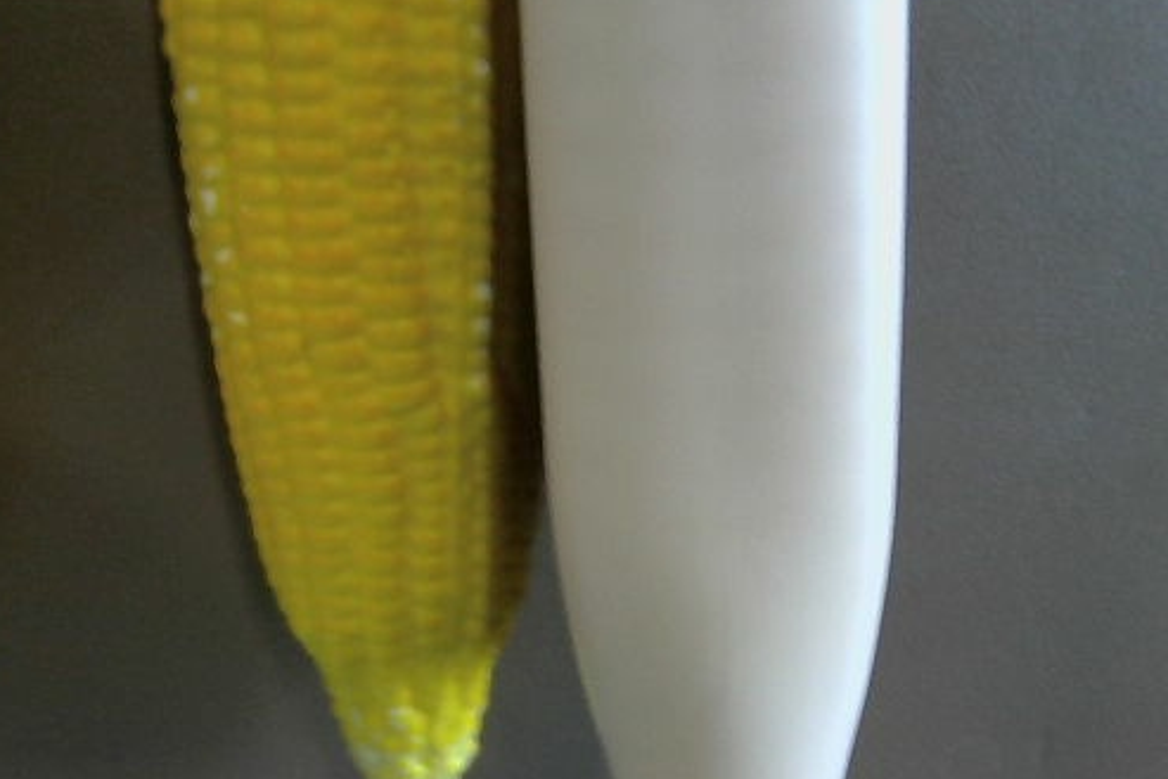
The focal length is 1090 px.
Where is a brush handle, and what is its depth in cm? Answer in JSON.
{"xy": [716, 34], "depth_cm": 9.9}
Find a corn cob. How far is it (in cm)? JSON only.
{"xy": [321, 10], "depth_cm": 12.5}
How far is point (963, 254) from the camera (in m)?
0.188
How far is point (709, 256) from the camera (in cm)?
10.2
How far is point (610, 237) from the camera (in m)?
0.105
